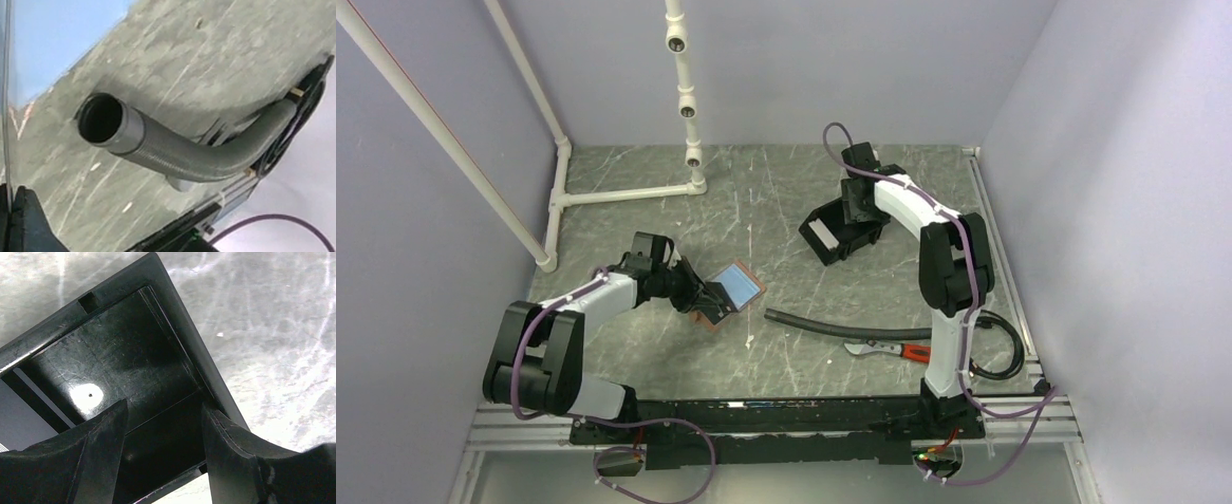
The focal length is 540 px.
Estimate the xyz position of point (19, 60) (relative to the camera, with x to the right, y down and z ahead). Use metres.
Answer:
(-0.046, -0.021, 0.165)

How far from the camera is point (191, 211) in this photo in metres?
0.61

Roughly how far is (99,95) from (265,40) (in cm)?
21.3

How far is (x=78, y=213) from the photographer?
329mm

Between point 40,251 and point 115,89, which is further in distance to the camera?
point 115,89

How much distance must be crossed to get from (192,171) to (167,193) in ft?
0.45

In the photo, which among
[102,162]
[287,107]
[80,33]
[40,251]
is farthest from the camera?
[287,107]

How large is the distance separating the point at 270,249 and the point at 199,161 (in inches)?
22.86

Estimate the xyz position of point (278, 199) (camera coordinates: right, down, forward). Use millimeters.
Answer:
(159, 111, 869)

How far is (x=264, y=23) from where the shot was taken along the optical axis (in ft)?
1.31

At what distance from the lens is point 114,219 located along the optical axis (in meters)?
0.40

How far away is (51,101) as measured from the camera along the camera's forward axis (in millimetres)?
221

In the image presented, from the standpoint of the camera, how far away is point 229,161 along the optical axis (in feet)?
1.32

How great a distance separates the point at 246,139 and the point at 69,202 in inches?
7.80

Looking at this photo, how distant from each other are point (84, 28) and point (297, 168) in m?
0.70

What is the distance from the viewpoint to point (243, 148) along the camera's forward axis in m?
0.45

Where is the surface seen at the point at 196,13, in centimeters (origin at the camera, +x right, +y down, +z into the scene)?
(1.3, -5.8, 29.0)

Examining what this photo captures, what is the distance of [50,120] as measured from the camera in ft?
0.75

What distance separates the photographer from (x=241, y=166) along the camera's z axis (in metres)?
0.43

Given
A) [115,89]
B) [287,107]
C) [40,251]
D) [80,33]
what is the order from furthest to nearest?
[287,107] → [115,89] → [80,33] → [40,251]
